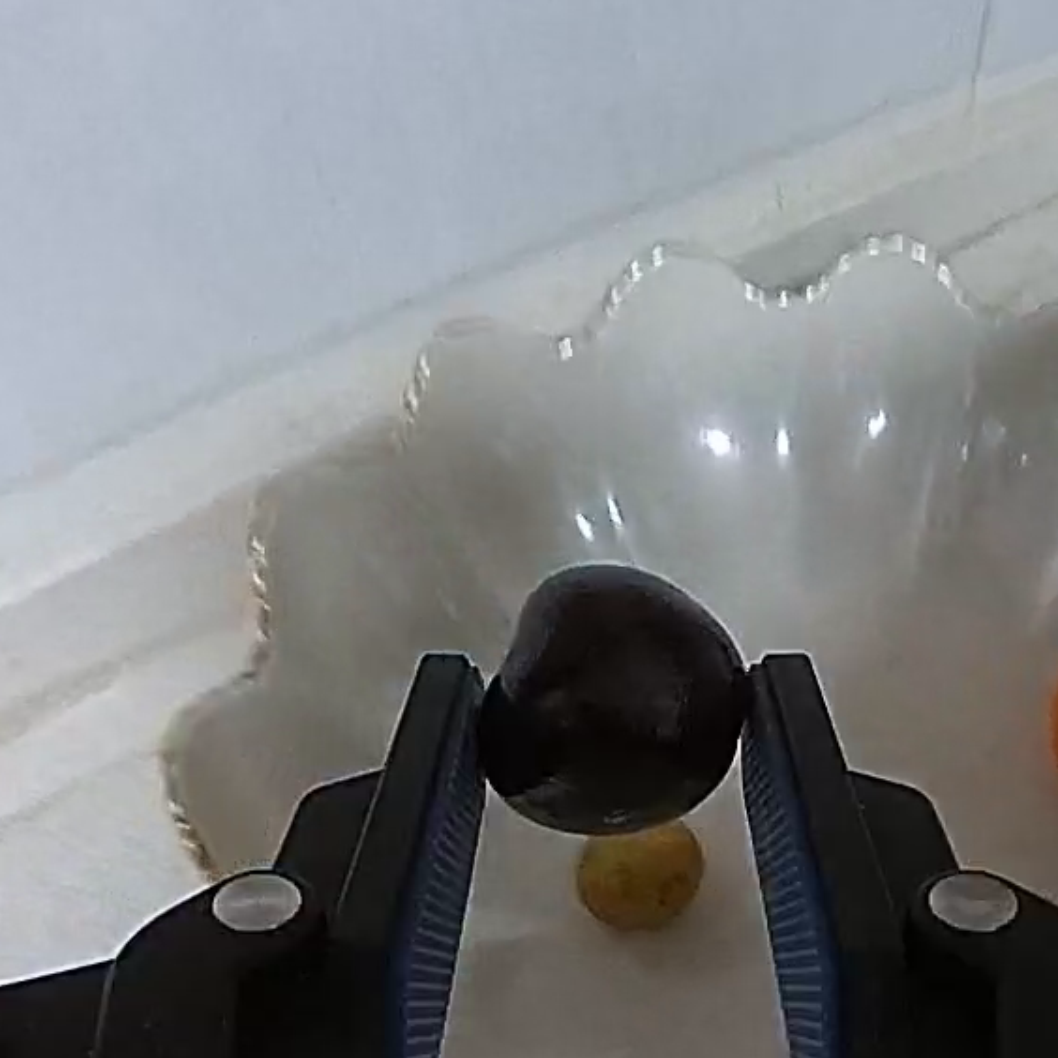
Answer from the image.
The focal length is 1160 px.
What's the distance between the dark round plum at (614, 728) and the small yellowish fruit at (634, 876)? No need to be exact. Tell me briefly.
I'd say 0.14 m.
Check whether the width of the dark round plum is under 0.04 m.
Yes
